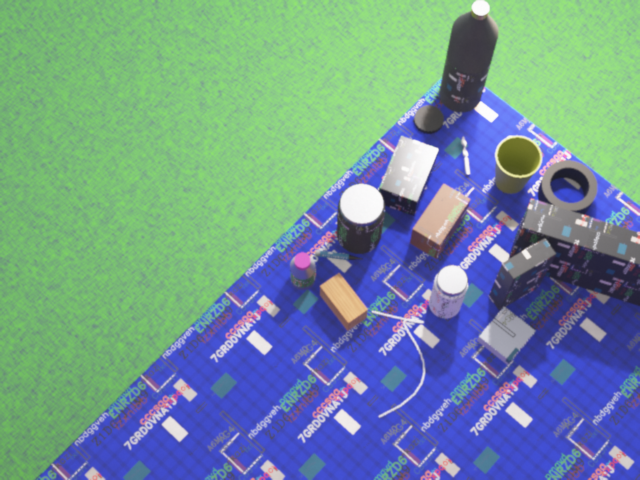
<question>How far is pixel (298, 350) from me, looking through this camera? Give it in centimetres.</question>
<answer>213 centimeters</answer>
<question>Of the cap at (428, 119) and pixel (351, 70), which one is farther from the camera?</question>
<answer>Pixel (351, 70)</answer>
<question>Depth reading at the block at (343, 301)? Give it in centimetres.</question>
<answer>211 centimeters</answer>
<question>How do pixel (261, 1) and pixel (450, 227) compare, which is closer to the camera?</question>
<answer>Pixel (450, 227)</answer>
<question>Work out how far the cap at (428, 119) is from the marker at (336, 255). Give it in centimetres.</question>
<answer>35 centimeters</answer>
